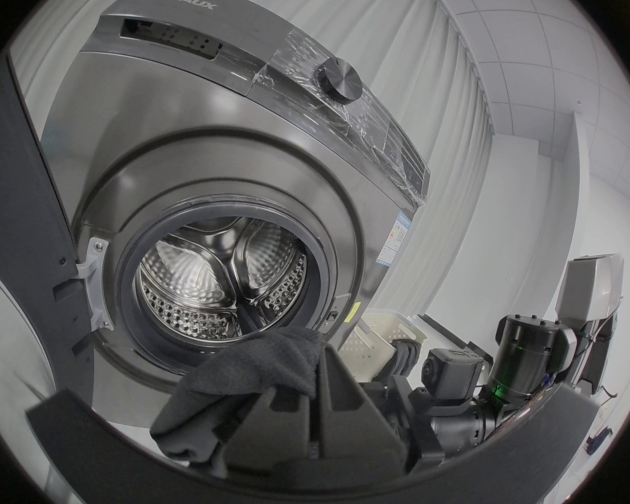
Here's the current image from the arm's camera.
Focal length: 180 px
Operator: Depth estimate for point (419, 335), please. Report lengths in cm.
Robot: 80.4 cm
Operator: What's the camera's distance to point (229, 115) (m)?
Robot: 0.148 m
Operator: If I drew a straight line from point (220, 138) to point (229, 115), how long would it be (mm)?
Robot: 27 mm
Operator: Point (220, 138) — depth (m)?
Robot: 0.157 m
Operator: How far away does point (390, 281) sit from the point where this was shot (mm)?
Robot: 1308 mm
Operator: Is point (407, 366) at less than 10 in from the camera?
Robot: nope
